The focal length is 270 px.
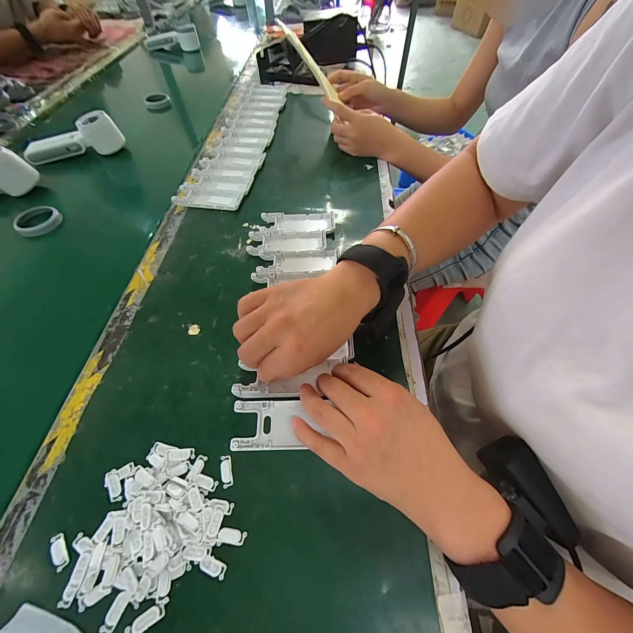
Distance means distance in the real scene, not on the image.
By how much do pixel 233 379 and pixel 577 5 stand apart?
2.054 feet

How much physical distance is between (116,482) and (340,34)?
3.341 ft

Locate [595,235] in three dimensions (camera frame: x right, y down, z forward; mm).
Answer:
(153, -45, 151)

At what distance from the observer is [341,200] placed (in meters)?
0.454

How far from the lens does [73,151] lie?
51.8cm

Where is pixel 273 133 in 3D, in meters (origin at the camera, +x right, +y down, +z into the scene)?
(-0.084, -0.360, 0.539)

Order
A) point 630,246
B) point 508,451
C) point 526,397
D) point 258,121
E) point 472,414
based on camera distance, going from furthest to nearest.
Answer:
point 258,121 > point 472,414 > point 508,451 > point 526,397 > point 630,246

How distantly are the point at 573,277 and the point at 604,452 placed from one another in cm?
9.4

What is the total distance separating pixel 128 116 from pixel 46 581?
150.6cm

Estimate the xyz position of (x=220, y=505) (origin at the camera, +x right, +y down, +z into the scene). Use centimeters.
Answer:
(-7.4, 14.5, 21.0)

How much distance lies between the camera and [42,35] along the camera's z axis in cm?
85.9

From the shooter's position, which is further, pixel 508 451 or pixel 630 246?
pixel 508 451

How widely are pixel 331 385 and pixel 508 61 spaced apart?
630 mm

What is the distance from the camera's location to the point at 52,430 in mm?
252

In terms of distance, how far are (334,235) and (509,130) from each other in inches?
8.48

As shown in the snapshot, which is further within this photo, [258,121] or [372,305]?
[258,121]

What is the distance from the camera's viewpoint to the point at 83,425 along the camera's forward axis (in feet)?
0.806

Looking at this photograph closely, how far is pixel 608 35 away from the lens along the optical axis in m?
0.160

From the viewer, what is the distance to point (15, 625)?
16.7 centimetres

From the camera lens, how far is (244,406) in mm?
234

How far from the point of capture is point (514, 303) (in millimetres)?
189

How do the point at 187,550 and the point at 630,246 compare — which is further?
the point at 187,550

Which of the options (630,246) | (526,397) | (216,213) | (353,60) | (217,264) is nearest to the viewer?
(630,246)
